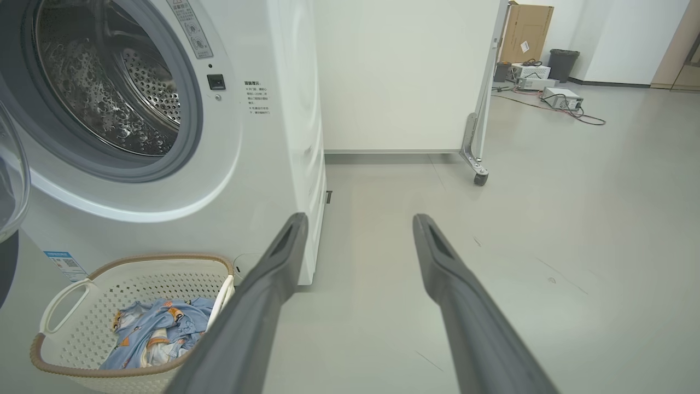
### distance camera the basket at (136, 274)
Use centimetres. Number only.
52.3

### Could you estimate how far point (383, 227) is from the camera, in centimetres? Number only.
79.5

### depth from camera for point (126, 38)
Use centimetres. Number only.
62.4

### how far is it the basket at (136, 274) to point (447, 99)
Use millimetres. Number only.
1023

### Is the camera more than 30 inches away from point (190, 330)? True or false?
False

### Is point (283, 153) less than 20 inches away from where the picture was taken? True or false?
True

